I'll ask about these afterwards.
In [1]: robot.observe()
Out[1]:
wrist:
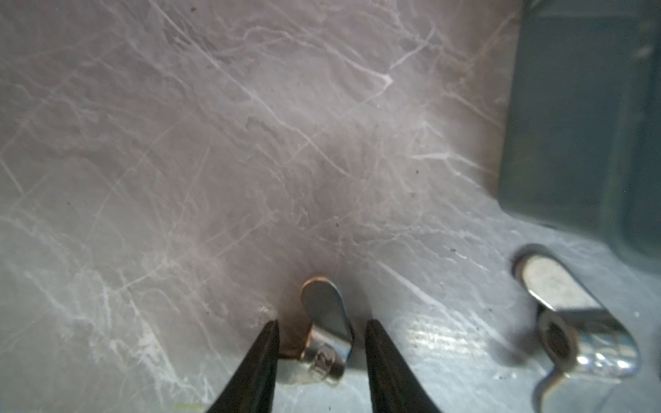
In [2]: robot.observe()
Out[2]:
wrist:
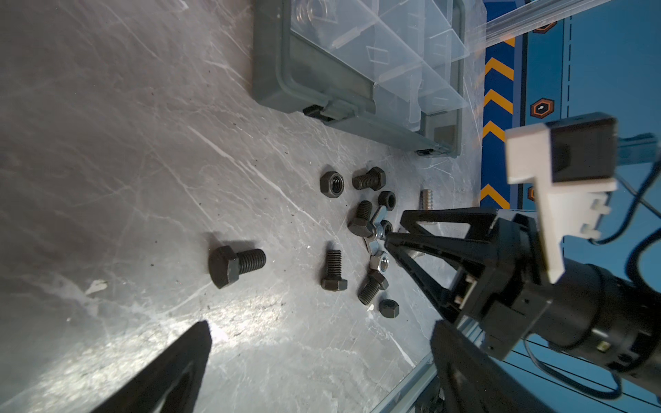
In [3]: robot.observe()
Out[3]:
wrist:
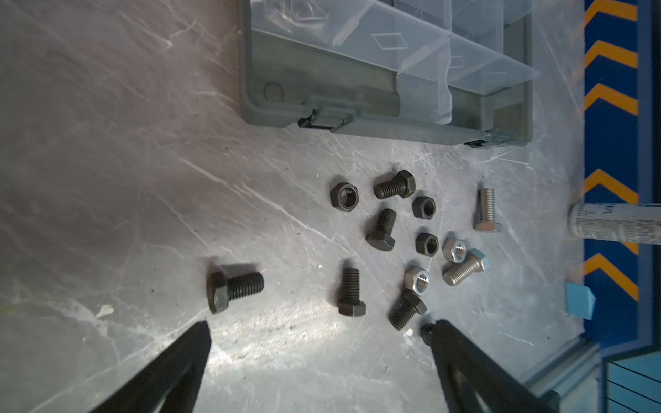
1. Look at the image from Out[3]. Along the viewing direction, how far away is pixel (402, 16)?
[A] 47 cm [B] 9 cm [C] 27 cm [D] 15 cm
D
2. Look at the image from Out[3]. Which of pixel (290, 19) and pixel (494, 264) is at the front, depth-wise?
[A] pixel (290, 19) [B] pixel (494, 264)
A
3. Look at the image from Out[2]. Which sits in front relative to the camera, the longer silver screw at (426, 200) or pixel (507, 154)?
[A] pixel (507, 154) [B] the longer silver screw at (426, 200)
A
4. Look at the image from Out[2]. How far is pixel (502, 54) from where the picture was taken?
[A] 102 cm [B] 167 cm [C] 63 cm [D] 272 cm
C
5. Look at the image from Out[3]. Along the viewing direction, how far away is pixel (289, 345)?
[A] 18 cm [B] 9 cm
A
